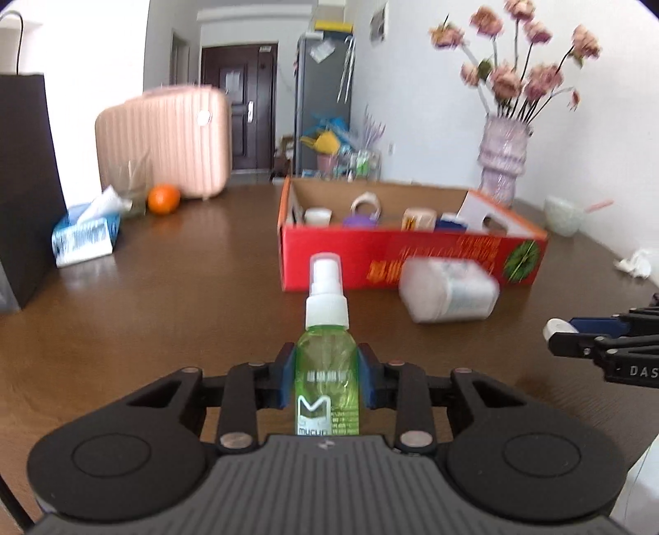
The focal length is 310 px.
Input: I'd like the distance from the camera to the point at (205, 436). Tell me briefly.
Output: Approximately 15.8cm.
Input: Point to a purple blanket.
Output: I don't see any purple blanket in this image.
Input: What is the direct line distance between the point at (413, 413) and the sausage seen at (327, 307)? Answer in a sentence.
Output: There isn't a sausage in this view.
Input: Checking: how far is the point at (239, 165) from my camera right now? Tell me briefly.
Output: Approximately 449.1cm.
